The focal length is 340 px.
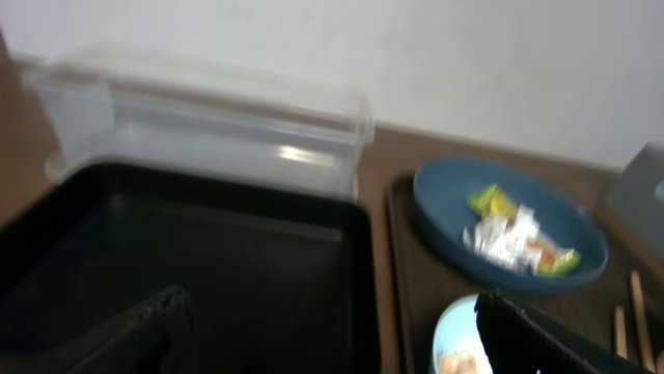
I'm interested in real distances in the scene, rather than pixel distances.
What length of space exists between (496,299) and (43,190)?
0.408 m

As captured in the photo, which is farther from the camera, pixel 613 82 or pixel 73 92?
pixel 613 82

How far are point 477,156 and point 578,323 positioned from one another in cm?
32.0

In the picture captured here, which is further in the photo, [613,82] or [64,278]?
[613,82]

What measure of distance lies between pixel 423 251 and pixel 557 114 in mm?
444

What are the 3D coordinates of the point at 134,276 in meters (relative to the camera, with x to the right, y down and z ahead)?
(-0.160, 0.071, 0.266)

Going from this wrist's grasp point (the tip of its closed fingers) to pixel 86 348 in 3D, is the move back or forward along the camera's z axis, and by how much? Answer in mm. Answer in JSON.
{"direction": "back", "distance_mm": 31}

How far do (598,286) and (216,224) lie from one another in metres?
0.400

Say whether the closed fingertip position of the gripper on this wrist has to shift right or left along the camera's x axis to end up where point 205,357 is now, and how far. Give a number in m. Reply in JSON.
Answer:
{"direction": "left", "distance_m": 0.086}

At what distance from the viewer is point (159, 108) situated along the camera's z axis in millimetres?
305

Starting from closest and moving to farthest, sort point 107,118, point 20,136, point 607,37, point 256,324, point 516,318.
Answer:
point 516,318
point 256,324
point 107,118
point 20,136
point 607,37

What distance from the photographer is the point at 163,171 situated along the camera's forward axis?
0.319m

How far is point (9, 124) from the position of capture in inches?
16.10

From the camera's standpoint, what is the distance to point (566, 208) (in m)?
0.386

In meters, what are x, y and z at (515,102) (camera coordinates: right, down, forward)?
(0.317, -0.151, 0.589)

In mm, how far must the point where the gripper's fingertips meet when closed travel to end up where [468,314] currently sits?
197

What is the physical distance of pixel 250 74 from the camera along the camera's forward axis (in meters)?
0.576

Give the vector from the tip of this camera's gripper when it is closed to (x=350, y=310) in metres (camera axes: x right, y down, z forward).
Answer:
(0.013, 0.066, 0.181)

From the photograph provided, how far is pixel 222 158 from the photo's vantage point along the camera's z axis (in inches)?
14.50

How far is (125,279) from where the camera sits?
0.262 meters

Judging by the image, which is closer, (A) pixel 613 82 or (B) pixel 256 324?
(B) pixel 256 324

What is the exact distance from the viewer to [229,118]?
0.303m

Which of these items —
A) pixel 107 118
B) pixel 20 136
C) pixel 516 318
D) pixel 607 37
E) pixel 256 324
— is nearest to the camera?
pixel 516 318

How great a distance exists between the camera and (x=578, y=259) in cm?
34.2

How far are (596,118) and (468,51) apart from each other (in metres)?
0.279

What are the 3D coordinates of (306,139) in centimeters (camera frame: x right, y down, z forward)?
(-2.7, -4.5, 31.7)

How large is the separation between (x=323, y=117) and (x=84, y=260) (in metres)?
0.404
